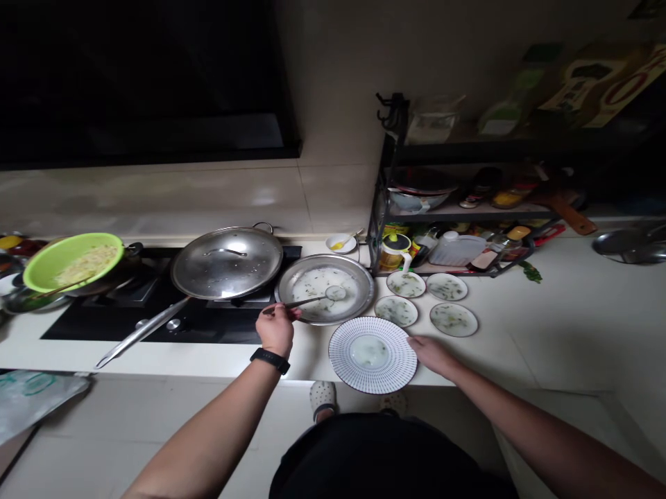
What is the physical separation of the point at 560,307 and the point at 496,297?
7.27 inches

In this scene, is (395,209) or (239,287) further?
(239,287)

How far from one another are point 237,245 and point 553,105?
75.0cm

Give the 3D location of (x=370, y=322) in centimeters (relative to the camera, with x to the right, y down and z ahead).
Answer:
(10.3, 26.1, 58.1)

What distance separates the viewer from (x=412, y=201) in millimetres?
505

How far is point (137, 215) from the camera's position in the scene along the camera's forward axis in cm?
94.2

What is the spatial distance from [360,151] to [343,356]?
0.661 m

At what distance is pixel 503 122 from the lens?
0.392 metres

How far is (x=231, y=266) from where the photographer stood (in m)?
0.583

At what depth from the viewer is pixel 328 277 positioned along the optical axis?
0.732 m

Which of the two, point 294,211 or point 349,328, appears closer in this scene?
point 349,328

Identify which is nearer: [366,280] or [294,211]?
[366,280]

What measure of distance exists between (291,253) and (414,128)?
2.064ft

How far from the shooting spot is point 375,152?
1.647 feet

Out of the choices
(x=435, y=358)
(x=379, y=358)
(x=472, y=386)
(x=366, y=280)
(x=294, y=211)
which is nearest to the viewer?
(x=472, y=386)

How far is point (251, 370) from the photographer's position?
0.352m

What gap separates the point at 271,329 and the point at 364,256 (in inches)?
19.22

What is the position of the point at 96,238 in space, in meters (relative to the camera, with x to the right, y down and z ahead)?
(-0.788, -0.049, 0.683)

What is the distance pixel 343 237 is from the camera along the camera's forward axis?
806 millimetres

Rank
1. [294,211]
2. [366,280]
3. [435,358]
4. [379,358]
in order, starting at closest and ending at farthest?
[435,358], [379,358], [366,280], [294,211]

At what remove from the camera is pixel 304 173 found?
100.5cm

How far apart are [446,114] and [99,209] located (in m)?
1.388

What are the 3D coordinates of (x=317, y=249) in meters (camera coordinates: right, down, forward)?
(-0.060, -0.001, 0.812)
